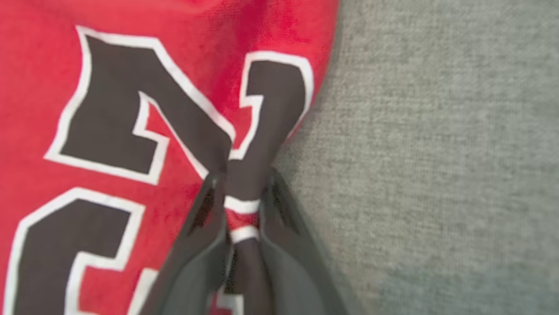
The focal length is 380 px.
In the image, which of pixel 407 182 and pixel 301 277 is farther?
pixel 407 182

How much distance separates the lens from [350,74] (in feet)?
0.328

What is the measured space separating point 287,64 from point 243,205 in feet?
0.118

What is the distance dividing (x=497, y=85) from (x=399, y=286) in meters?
0.050

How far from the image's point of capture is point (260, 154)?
88 millimetres

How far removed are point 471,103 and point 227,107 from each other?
0.057 m

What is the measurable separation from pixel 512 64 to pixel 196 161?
0.252ft

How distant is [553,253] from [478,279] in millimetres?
15

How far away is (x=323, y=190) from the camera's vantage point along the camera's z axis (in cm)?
9.5

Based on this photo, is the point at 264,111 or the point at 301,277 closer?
the point at 301,277

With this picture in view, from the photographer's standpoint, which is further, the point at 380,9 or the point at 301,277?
the point at 380,9

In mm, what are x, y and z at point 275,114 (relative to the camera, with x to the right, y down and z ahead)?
(-1, -10, 90)

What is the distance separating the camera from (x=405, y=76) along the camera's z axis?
9.6cm

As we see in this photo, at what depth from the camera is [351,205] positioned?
0.304 feet

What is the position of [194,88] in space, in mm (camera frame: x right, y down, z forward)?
(-21, -17, 93)

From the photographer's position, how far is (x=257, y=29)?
0.313 ft

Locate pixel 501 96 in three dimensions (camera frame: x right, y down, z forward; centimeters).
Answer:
(4.9, -1.4, 9.0)

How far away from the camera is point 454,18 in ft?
0.318

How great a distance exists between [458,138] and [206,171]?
59mm

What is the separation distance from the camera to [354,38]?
0.335 ft

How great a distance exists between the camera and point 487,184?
8.7cm
